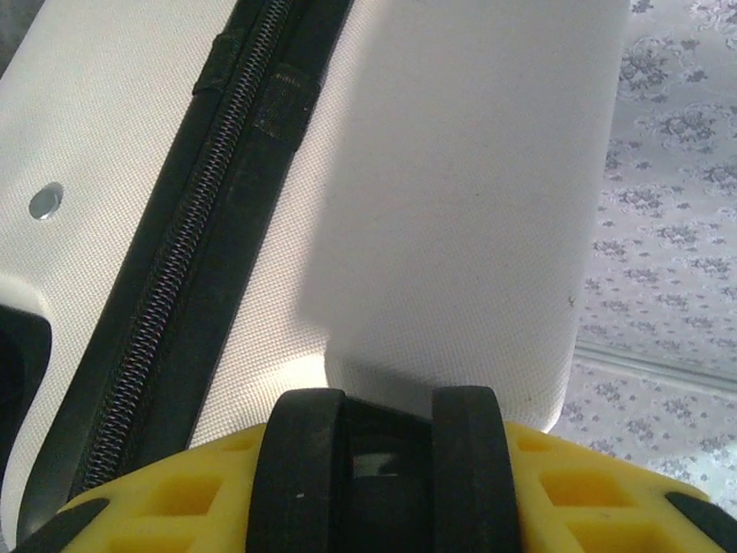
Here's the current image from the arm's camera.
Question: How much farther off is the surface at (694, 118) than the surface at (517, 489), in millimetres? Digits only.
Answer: 362

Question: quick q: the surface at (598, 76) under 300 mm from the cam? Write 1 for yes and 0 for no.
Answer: 1

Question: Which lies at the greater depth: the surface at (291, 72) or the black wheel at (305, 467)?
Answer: surface at (291, 72)

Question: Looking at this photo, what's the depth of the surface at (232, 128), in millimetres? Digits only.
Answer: 132

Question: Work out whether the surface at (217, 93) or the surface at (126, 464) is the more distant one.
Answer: surface at (217, 93)

